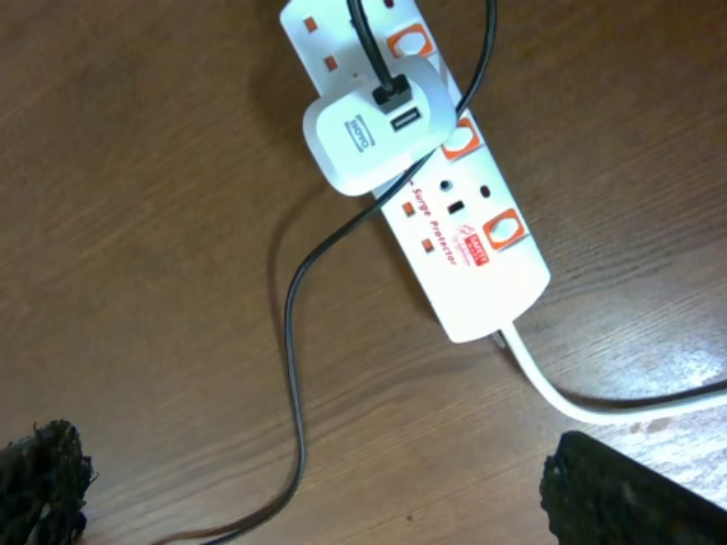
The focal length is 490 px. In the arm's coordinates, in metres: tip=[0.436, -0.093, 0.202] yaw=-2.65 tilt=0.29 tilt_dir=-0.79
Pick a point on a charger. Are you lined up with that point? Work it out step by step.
Charger: pixel (374, 129)
Spot straight below the gripper: (352, 278)
Gap right in the picture ≈ 0.011 m
Gap up in the picture ≈ 0.080 m
Picture right, in the arm's axes = (cos(yaw), sin(yaw)) = (cos(-2.65), sin(-2.65)) = (-0.882, -0.472)
Picture up, in the arm's axes = (-sin(yaw), cos(yaw)) = (0.472, -0.882)
Move = gap right × picture right + gap up × picture up = 0.011 × (-0.882, -0.472) + 0.080 × (0.472, -0.882) = (0.028, -0.076) m
Goal = tip + move = (0.436, -0.093) + (0.028, -0.076) = (0.464, -0.169) m
Distance to move = √(0.028² + (-0.076)²) = 0.081 m
Lined up (within 0.02 m)? 0.081 ≥ 0.02, so no
